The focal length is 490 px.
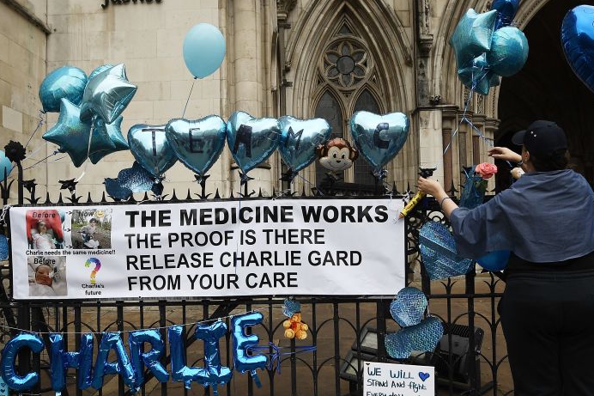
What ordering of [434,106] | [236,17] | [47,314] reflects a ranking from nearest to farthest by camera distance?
[47,314], [236,17], [434,106]

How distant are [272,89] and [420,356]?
7086 millimetres

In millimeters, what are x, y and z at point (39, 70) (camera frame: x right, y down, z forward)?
(-4667, -2309, 8890)

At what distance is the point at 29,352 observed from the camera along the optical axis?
3.69m

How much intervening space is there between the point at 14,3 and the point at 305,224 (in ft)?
23.9

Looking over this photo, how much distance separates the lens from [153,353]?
12.1ft

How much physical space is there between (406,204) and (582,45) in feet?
5.43

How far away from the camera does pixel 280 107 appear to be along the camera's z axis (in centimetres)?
1273

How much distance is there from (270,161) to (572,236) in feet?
24.2

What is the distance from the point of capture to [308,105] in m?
13.1

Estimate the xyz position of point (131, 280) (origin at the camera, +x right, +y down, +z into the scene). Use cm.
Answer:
(-126, 63, 368)

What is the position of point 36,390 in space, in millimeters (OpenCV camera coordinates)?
(-1986, 1465, 3626)

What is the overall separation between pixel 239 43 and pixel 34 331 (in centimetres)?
640

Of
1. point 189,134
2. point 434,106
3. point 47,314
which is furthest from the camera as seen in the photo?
point 434,106

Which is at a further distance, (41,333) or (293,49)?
(293,49)

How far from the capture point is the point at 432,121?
39.6ft

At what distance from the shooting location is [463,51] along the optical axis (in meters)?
3.69

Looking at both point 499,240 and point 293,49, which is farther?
point 293,49

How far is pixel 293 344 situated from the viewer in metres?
3.70

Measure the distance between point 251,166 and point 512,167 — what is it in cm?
193

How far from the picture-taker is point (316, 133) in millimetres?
3664

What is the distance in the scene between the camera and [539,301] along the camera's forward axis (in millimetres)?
2804

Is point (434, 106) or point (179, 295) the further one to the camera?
point (434, 106)
